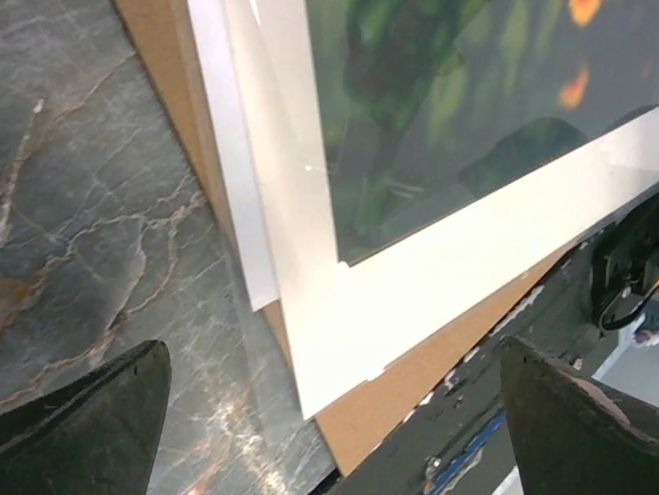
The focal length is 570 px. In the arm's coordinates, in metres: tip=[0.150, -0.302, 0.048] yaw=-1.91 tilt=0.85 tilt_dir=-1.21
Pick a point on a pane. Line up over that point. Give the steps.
Pane: pixel (488, 61)
Where the gripper would land: (249, 308)
Error right in the picture ≈ 0.109 m
Error up in the picture ≈ 0.070 m
Picture right, in the arm's axes = (cos(yaw), sin(yaw)) = (cos(-1.91), sin(-1.91)) = (-0.333, -0.943)
Picture up, in the arm's axes = (-sin(yaw), cos(yaw)) = (0.943, -0.333)
Move = error right × picture right + error up × picture up = 0.109 × (-0.333, -0.943) + 0.070 × (0.943, -0.333) = (0.030, -0.126) m
New position = tip + move = (0.150, -0.302) + (0.030, -0.126) = (0.180, -0.428) m
Distance to move = √(0.030² + (-0.126)²) = 0.130 m
Lined up to begin with (within 0.02 m)? 0.130 ≥ 0.02, so no
